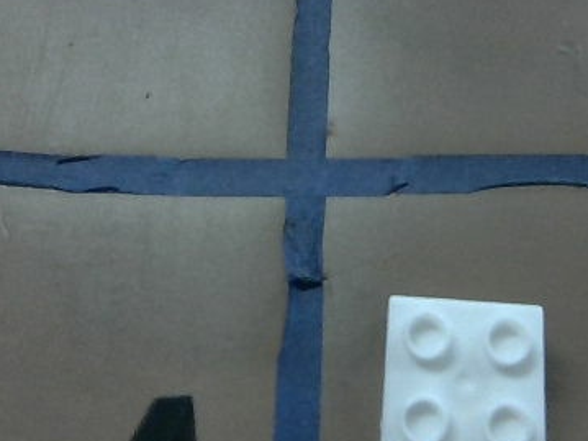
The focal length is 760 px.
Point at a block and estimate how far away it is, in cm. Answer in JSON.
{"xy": [464, 392], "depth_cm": 15.1}
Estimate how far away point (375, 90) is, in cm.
19.8
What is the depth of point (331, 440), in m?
0.167
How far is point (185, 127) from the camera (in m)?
0.196
